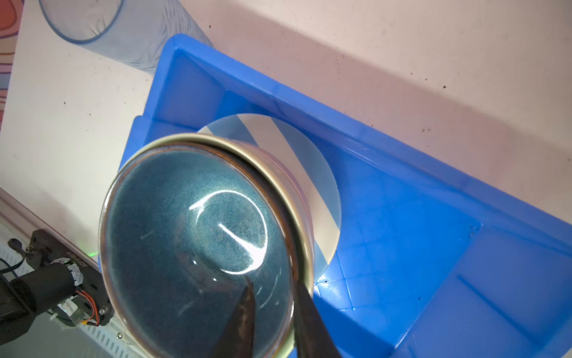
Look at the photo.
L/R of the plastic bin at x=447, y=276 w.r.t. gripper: right
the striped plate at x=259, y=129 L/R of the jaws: left
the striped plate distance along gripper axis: 148 mm
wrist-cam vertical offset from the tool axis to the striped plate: up 35 mm
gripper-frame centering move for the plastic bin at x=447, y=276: right 197 mm / down 107 mm
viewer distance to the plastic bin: 225 mm
